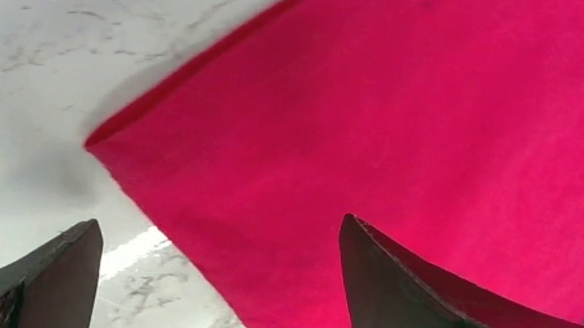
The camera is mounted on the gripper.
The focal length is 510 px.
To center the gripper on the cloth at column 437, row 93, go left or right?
Right.
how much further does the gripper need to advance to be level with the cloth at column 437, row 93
0.05m.
